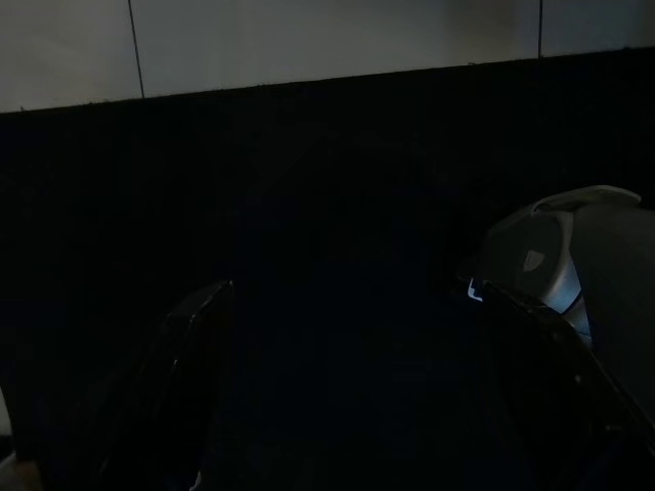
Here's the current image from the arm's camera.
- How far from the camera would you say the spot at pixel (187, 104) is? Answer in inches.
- ~20.3 in.
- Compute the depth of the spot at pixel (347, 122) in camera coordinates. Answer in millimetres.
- ~517 mm.
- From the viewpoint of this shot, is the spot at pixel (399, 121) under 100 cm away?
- Yes.
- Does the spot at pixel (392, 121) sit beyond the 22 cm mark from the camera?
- Yes.
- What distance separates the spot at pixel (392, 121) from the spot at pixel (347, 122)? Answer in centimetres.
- ~5.7 cm.
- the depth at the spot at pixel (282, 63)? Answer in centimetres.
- ~50.8 cm.
